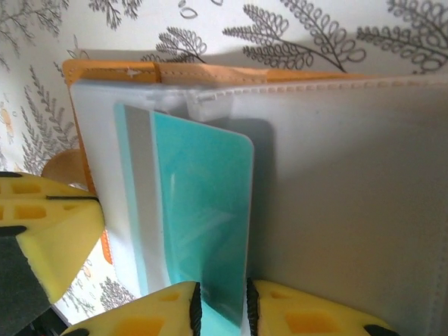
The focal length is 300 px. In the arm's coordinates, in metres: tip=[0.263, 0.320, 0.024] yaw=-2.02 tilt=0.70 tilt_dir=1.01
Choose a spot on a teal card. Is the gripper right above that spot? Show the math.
Teal card: at (197, 205)
Spot straight below the gripper: (224, 293)
Error right in the image ≈ -0.008 m
Error up in the image ≈ 0.030 m
Image right, in the arm's axes = (cos(yaw), sin(yaw)) = (cos(-2.02), sin(-2.02)) = (-0.434, -0.901)
Image up, in the arm's axes = (-sin(yaw), cos(yaw)) = (0.901, -0.434)
Move = error right × image right + error up × image up = -0.008 × (-0.434, -0.901) + 0.030 × (0.901, -0.434) = (0.031, -0.006) m
New position = tip + move = (0.263, 0.320) + (0.031, -0.006) = (0.294, 0.314) m
Length of the move = √(0.031² + (-0.006)²) = 0.032 m
Lined up (within 0.02 m)? 0.032 ≥ 0.02, so no
